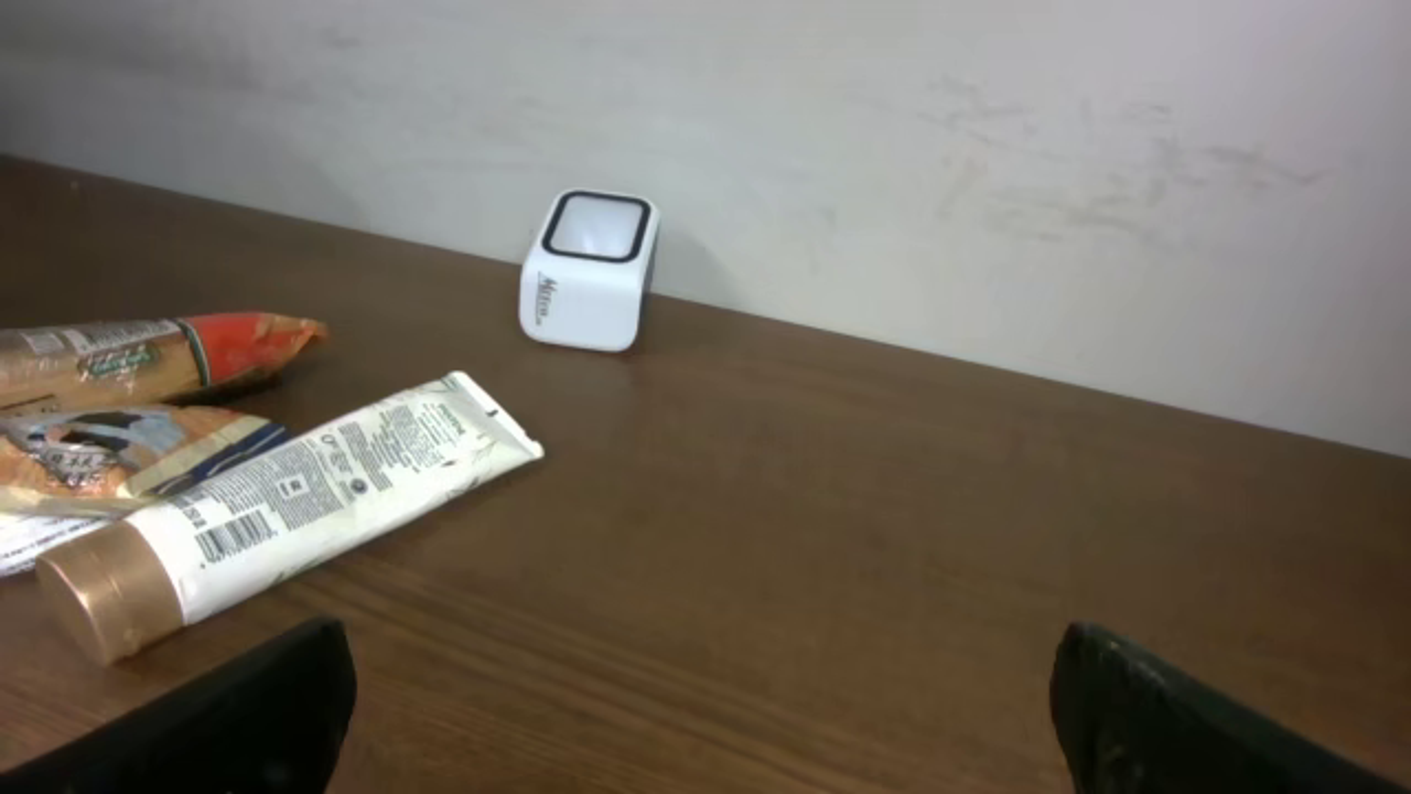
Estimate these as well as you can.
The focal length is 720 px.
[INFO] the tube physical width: 54 mm
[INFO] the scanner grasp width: 94 mm
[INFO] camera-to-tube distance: 308 mm
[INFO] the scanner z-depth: 521 mm
